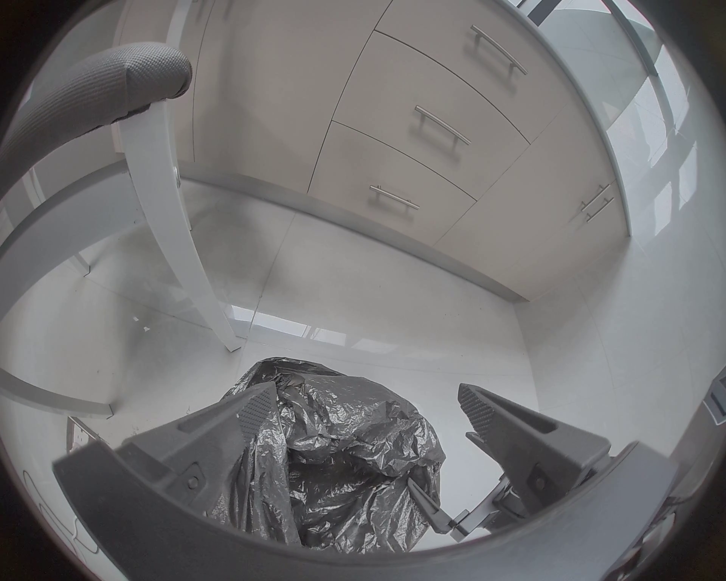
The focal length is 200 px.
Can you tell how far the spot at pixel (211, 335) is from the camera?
346 millimeters

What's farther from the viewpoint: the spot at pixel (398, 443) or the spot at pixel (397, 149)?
The spot at pixel (397, 149)

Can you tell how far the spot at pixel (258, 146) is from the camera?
400 millimeters

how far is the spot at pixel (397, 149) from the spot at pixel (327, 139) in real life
172 millimeters

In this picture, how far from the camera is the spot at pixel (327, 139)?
395 millimeters

